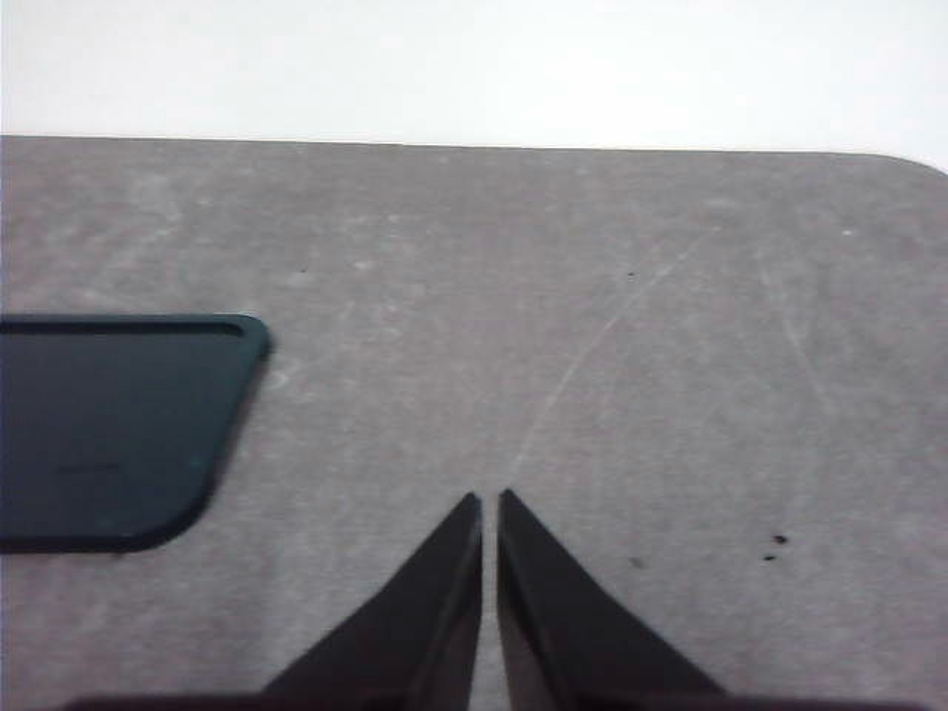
Is the black tray near x=110, y=428 on the left or right of the gripper as seen in the photo? Answer in a sentence.
Pretty sure it's left.
What distance separates the black tray near x=110, y=428 from the camera in centimeters? Roughly is fine. Answer in a sentence.
The camera is 30cm from the black tray near x=110, y=428.
